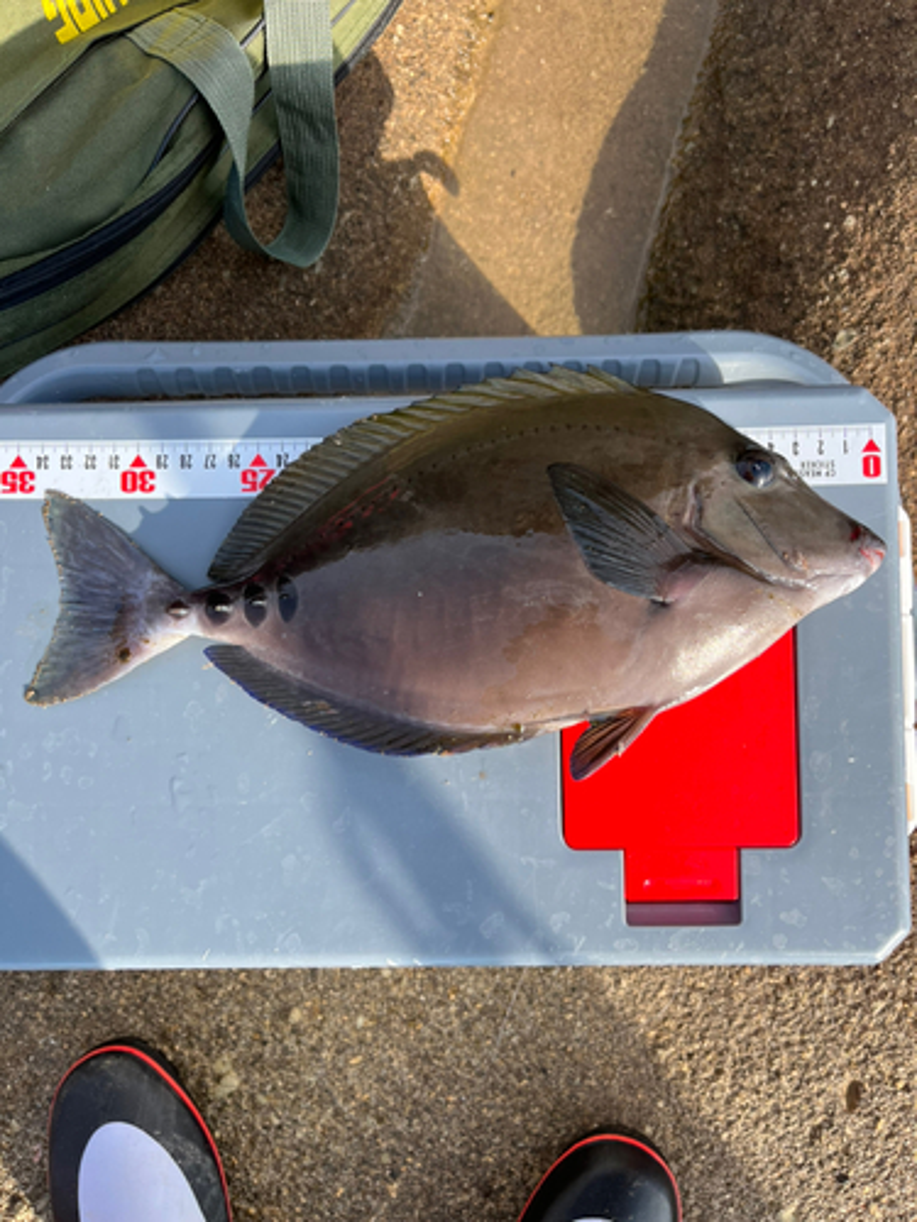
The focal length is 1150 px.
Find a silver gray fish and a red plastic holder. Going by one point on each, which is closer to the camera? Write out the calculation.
Silver gray fish: at (480, 575), depth ≈ 44.3 cm
Red plastic holder: at (695, 795), depth ≈ 50.4 cm
Depths: 44.3 < 50.4
Closer: silver gray fish
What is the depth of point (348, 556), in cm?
45.4
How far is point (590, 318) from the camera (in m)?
0.653
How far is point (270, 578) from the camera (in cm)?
46.4
